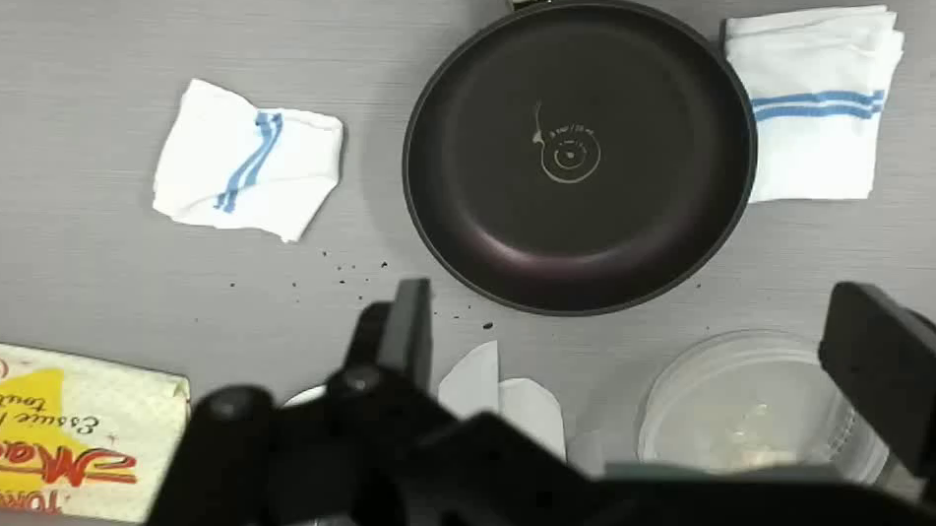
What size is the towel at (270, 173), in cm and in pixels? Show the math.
Actual span ≈ 16.5 cm
Edge pixels: (165, 144), (331, 190)
Span in the image = √((331 − 165)² + (190 − 144)²) = 172 px
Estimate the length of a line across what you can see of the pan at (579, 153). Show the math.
Actual span ≈ 28.0 cm
Edge pixels: (440, 66), (755, 158)
Span in the image = √((755 − 440)² + (158 − 66)²) = 328 px
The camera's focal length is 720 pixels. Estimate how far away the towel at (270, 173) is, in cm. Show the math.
Distance = focal length × actual span ÷ span in the image = 720 × 16.5 ÷ 172 = 69.1 cm
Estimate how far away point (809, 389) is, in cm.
75.9
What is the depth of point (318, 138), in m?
0.694
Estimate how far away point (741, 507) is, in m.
0.092
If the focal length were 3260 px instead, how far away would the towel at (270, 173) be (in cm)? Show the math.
Distance = focal length × actual span ÷ span in the image = 3260 × 16.5 ÷ 172 = 312.7 cm
